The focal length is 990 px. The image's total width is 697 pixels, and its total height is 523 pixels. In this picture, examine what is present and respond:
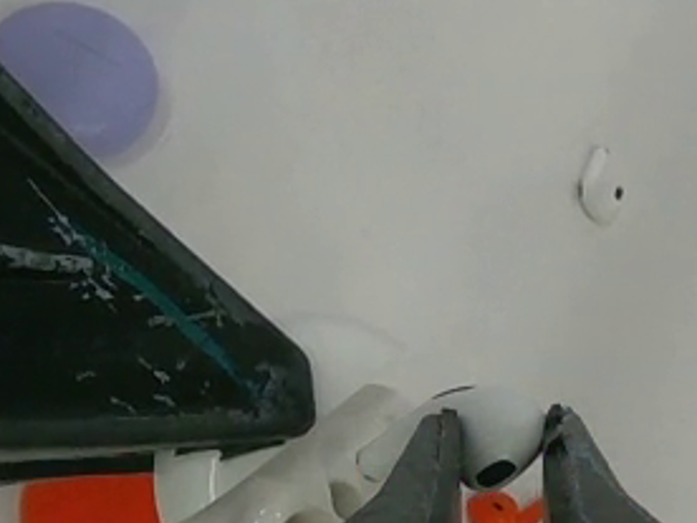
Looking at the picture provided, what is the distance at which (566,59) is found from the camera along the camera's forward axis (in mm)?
389

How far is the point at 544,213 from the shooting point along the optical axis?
359mm

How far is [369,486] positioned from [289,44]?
218mm

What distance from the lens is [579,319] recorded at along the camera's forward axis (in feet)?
1.133

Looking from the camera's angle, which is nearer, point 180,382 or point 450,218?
point 180,382

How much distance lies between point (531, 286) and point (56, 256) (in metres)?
0.237

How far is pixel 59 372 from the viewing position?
0.128 m

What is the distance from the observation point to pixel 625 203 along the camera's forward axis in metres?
0.370

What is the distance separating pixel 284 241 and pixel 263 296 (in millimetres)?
20

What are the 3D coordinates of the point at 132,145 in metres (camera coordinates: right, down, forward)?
(-0.065, -0.035, 0.321)

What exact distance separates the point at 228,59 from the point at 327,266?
78mm

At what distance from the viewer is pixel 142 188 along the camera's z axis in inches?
12.49

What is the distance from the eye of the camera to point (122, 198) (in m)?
0.135

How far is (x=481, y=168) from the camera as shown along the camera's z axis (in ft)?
1.172

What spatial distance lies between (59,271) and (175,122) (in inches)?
8.08

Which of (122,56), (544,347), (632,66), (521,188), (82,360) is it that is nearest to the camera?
(82,360)

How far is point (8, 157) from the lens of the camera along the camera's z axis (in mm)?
132

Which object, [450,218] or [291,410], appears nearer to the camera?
[291,410]

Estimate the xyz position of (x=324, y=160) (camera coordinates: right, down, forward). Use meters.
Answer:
(-0.007, -0.034, 0.340)

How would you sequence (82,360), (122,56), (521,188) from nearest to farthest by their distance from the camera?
1. (82,360)
2. (122,56)
3. (521,188)

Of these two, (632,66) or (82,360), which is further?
(632,66)

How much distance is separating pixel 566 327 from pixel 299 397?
8.58 inches

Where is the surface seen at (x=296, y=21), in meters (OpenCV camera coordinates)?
(-0.017, -0.084, 0.358)
